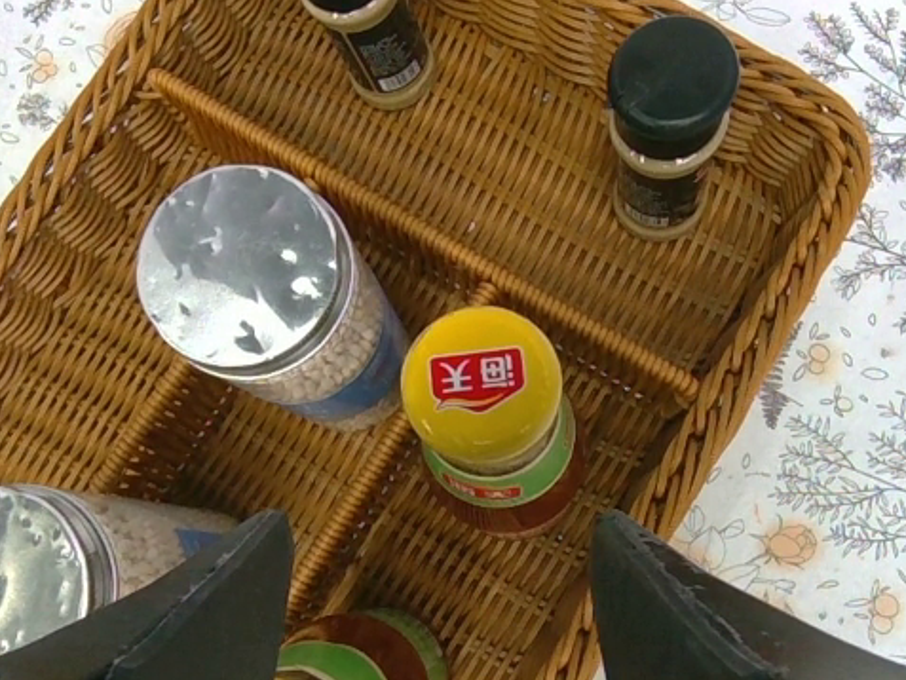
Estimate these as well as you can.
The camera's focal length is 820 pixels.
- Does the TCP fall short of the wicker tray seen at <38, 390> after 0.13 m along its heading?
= yes
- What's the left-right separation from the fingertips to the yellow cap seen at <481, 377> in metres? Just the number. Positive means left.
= -0.009
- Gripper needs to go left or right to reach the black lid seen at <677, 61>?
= right
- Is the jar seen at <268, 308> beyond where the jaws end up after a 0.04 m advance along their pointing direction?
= yes
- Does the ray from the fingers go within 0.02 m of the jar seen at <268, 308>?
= no
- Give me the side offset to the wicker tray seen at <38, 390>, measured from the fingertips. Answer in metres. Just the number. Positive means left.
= +0.185
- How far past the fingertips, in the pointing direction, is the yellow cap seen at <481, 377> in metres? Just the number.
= 0.032
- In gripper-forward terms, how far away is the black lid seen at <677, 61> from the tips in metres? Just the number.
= 0.171
